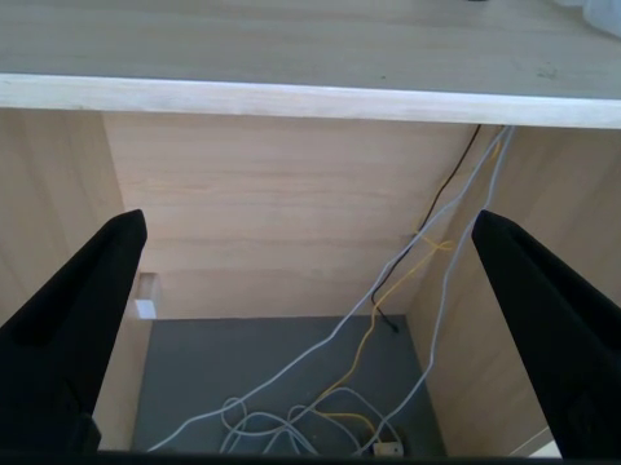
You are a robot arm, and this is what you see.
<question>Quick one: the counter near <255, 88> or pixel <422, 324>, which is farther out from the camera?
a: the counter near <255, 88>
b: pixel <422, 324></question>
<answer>b</answer>
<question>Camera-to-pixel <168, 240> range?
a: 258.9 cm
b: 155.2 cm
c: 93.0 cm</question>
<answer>c</answer>
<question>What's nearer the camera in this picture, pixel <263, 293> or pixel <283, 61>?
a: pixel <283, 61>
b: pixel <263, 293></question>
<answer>a</answer>
